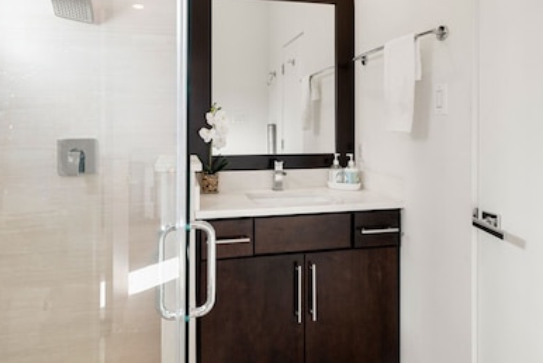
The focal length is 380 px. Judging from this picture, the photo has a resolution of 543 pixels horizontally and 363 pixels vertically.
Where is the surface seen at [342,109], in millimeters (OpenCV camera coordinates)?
(411, -431, 2213)

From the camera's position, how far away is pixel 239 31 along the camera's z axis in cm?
203

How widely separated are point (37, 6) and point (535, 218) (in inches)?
69.7

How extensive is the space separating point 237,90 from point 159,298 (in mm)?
1215

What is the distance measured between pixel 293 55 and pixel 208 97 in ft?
1.81

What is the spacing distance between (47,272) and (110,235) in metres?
0.26

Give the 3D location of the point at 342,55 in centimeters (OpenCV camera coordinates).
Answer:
(41, -74, 218)

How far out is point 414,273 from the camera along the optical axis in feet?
5.73

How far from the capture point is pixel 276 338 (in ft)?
5.63

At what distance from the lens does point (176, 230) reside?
1.06 m

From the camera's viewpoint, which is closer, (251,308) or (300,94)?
(251,308)

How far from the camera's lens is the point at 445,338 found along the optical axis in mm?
1562

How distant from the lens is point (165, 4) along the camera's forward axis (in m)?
1.44

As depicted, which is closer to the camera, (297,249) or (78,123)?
(78,123)

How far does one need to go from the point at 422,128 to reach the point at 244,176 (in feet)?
3.18

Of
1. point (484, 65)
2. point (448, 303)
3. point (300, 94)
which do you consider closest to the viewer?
point (484, 65)

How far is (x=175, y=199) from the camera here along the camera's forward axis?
1095 millimetres

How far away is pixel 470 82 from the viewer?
132 centimetres

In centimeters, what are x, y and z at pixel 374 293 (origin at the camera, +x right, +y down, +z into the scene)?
(46, 49, 182)

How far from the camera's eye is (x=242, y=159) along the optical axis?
2135 mm

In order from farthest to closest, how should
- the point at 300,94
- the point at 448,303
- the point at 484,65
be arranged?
the point at 300,94 > the point at 448,303 > the point at 484,65

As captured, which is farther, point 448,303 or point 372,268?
point 372,268

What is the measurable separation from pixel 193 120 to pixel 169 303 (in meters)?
1.11
